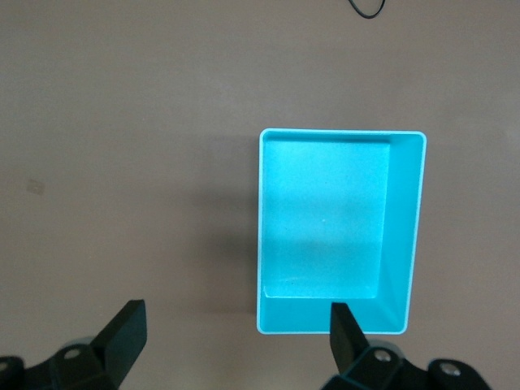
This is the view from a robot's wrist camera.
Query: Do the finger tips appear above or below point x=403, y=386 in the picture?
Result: Above.
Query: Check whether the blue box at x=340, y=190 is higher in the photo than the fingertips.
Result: Yes.
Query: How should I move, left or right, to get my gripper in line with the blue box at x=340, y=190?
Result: Right.
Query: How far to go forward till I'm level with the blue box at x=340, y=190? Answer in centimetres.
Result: 40.2 cm.
